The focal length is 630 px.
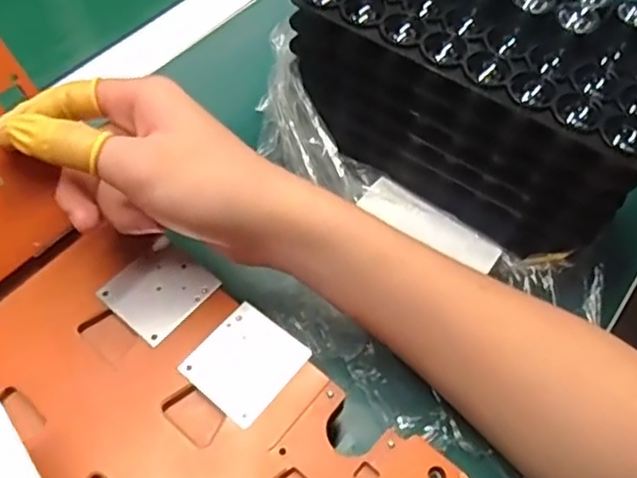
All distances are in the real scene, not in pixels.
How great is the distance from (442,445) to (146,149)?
200 mm

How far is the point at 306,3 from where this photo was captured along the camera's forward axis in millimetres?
319

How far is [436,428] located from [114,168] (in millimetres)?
200

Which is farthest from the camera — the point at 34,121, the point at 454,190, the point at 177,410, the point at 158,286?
the point at 454,190

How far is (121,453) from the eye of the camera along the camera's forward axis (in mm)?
286

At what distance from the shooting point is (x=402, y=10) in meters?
0.32

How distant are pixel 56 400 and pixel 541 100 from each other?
0.867ft

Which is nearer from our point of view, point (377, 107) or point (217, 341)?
point (217, 341)

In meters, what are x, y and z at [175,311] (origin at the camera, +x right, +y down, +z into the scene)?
(-0.072, 0.036, 0.321)

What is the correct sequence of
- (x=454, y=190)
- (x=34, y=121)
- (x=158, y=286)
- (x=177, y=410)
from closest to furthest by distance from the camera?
(x=34, y=121), (x=177, y=410), (x=158, y=286), (x=454, y=190)

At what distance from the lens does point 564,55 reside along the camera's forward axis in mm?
302

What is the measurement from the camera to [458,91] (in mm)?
304

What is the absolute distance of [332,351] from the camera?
0.34 m

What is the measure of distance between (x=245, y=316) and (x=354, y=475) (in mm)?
92

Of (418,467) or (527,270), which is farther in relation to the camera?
(527,270)

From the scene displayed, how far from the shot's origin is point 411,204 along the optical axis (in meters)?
0.35

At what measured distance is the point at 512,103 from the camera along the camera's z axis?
289 mm

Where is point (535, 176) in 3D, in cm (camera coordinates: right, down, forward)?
(11.1, -3.2, 31.9)

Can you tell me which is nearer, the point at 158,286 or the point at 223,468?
the point at 223,468

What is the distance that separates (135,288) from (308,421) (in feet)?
0.36

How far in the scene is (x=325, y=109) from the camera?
367mm

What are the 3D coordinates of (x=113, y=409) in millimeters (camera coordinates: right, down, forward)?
(-94, 78, 297)

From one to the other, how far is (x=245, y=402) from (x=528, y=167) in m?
0.18
